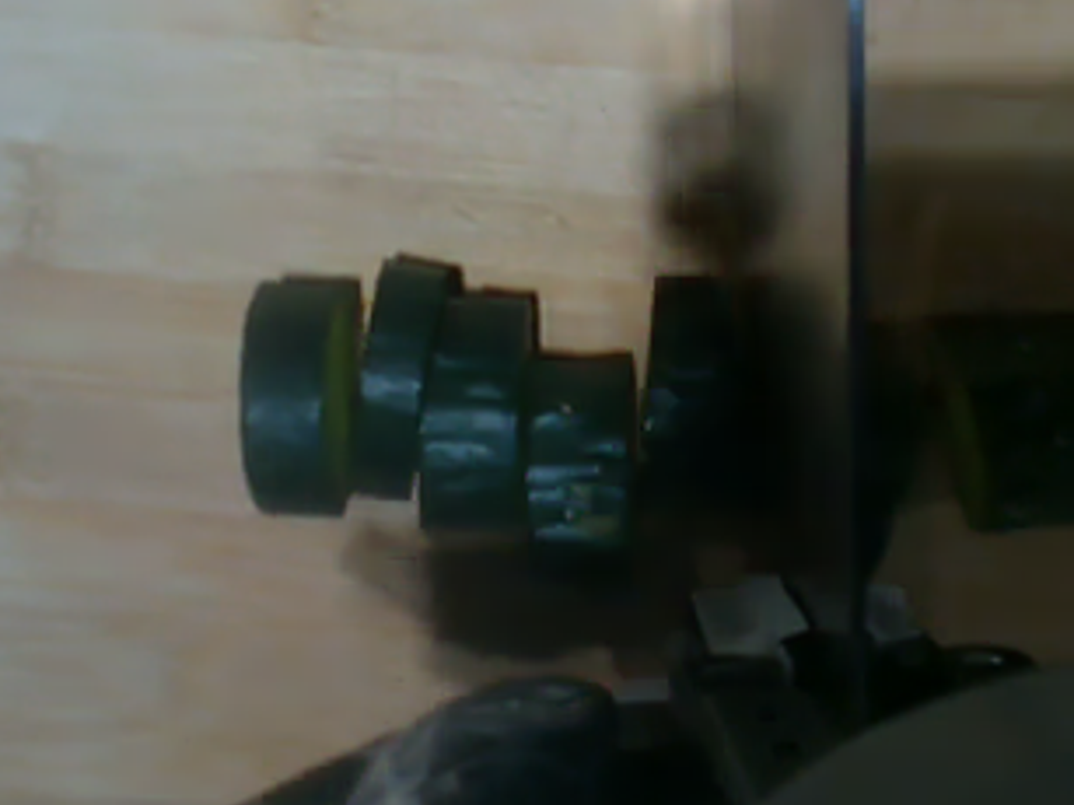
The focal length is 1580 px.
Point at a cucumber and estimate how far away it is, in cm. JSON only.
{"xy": [295, 369], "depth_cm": 22.7}
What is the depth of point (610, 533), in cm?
22.9
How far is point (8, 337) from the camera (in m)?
0.259
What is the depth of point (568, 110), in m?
0.246
